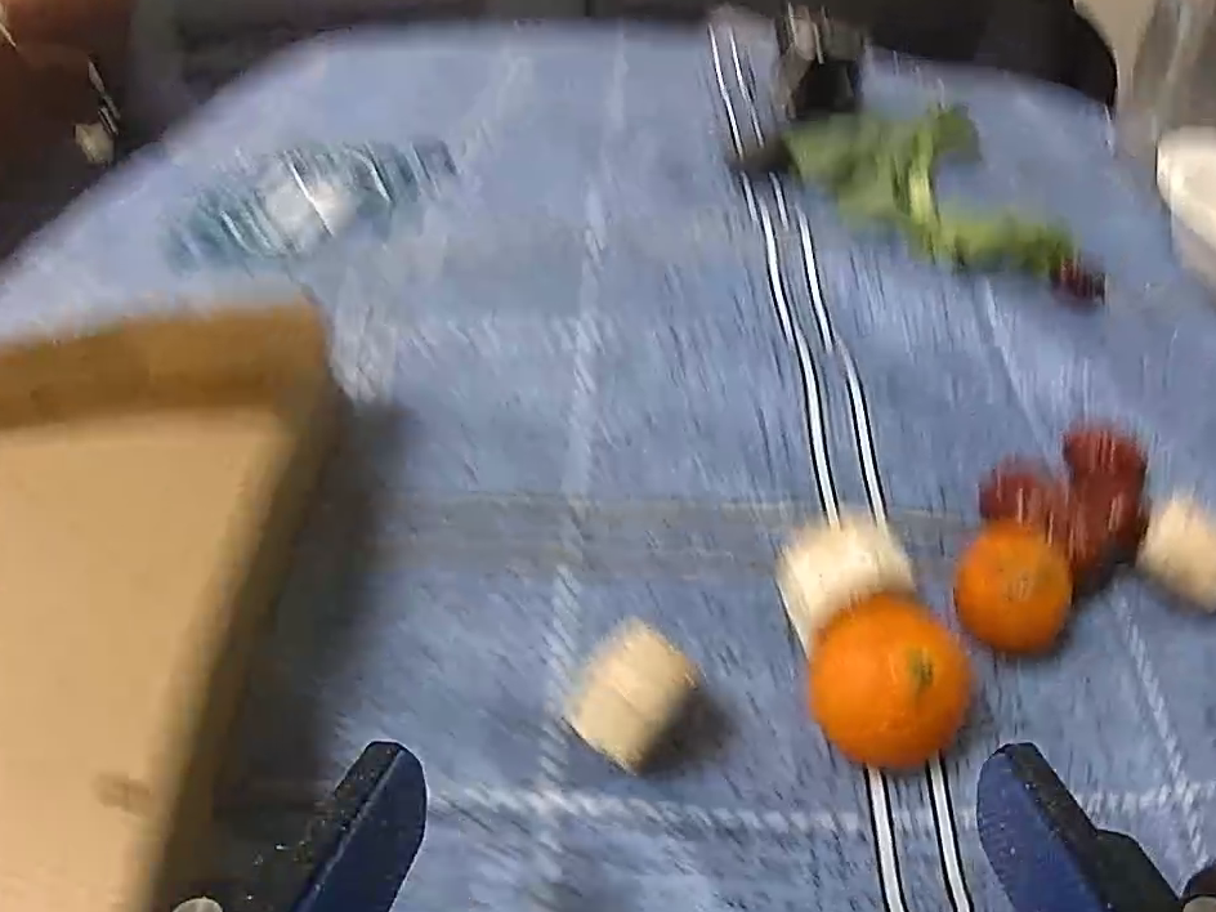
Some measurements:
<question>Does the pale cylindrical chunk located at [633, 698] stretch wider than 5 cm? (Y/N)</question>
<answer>N</answer>
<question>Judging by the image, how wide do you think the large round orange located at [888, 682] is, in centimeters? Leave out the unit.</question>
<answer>3.8</answer>
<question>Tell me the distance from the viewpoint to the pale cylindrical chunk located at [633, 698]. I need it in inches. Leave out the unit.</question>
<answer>5.9</answer>
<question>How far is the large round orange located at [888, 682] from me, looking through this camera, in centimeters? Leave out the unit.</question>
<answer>15.3</answer>
